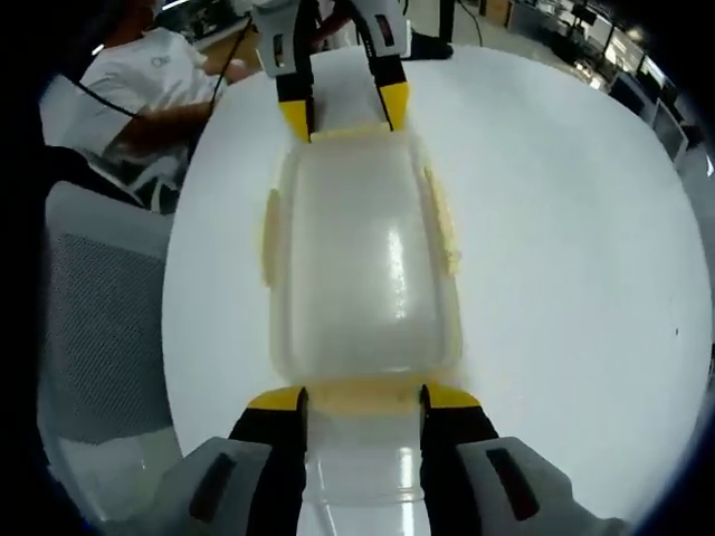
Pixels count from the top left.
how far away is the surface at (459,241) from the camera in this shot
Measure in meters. 0.143 meters.
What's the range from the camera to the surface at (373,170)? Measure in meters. 0.162 meters.
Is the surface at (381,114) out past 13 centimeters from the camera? Yes.
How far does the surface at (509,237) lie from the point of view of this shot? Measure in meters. 0.139 meters.
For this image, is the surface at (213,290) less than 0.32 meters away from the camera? Yes.
